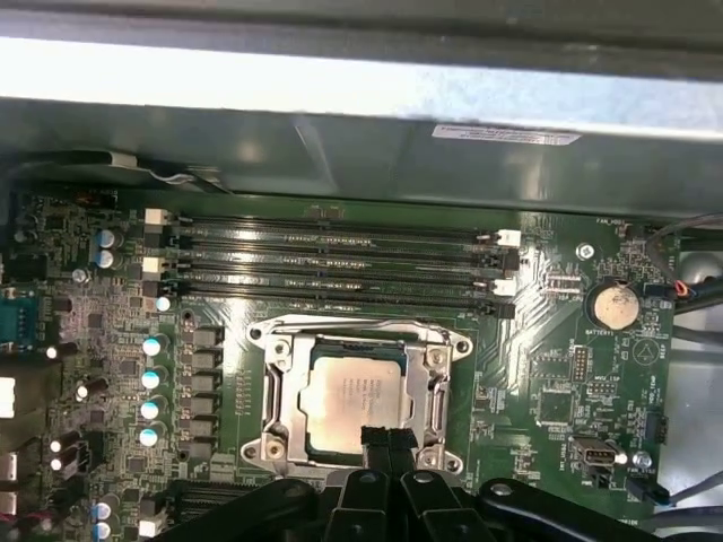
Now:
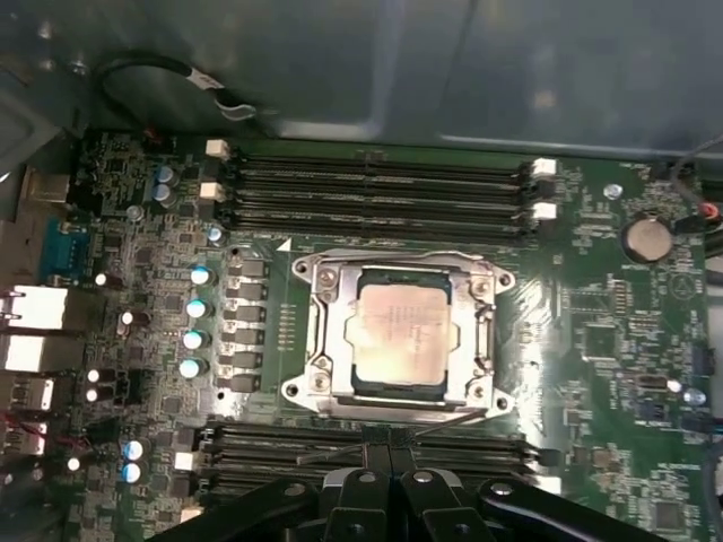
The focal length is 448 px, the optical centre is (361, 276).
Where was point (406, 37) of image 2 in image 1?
[337, 155]
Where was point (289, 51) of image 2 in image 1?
[213, 150]
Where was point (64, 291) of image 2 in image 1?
[12, 380]
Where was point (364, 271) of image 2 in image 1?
[318, 341]
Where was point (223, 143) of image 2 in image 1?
[162, 213]
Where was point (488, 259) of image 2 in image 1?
[447, 325]
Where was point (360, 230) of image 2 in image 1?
[315, 296]
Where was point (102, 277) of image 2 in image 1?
[53, 350]
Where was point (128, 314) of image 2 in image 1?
[83, 386]
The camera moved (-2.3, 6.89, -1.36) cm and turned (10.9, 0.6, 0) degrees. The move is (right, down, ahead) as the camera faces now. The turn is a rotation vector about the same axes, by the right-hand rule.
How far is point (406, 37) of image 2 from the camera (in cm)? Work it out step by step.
Match in image 1: (337, 155)
Lens distortion: small
Corrected for the turn = (337, 155) rotated by (-10.9, -0.6, 0) degrees = (333, 243)
Disparity in y = 243 − 37 = 206 px
Pixels from centre = 243 − 276 = -33 px
Depth = (focal length × move down − pixels from centre × move ahead) ÷ disparity = (448 × 6.89 − (-33) × (-1.36)) ÷ 206 = (3086.72 − 44.88) ÷ 206 = 3041.84 ÷ 206 = 14.8 cm
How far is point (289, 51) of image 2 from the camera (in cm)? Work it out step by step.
Match in image 1: (213, 150)
Lens distortion: small
Corrected for the turn = (213, 150) rotated by (-10.9, -0.6, 0) degrees = (213, 238)
Disparity in y = 238 − 51 = 187 px
Pixels from centre = 238 − 276 = -38 px
Depth = (focal length × move down − pixels from centre × move ahead) ÷ disparity = (448 × 6.89 − (-38) × (-1.36)) ÷ 187 = (3086.72 − 51.68) ÷ 187 = 3035.04 ÷ 187 = 16.2 cm
